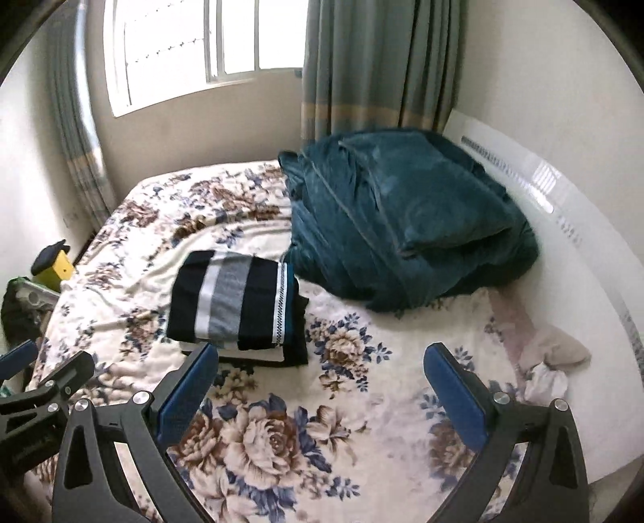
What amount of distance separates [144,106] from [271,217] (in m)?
1.05

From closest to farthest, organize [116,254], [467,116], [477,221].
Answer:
1. [477,221]
2. [116,254]
3. [467,116]

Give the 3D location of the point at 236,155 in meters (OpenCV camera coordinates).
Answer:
(-0.448, -0.610, 1.142)

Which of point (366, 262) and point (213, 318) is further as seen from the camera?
point (366, 262)

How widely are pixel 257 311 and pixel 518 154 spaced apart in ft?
3.01

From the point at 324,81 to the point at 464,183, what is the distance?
77.3 cm

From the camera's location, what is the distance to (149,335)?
0.42 m

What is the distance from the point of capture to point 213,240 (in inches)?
24.85

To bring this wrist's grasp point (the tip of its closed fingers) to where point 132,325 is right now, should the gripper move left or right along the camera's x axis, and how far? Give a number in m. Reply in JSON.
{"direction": "left", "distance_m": 0.428}

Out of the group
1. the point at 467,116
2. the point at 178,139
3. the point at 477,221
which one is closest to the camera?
the point at 477,221

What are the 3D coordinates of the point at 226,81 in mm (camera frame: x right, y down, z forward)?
(-482, -950, 895)

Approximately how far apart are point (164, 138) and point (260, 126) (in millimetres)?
542

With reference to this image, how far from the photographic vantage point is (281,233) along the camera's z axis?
0.66 meters

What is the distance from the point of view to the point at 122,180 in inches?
41.86

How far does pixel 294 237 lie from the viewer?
2.053 ft

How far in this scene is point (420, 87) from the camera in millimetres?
844

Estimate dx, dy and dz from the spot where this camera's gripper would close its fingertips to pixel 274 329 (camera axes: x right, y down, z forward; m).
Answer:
(-0.071, 0.050, 0.225)

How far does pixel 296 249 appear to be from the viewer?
23.29 inches

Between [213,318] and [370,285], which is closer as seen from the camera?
[213,318]

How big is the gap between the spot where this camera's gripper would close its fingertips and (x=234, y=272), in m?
0.33

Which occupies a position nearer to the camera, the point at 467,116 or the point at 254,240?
the point at 254,240

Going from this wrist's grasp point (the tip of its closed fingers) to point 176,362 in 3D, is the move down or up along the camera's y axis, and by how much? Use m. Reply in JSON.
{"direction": "down", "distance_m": 0.136}

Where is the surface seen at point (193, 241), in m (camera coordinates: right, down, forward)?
(-0.363, -0.083, 0.627)

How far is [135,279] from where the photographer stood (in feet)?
1.70

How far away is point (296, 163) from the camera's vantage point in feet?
2.75

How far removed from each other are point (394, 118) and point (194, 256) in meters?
1.07

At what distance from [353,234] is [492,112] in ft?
2.76
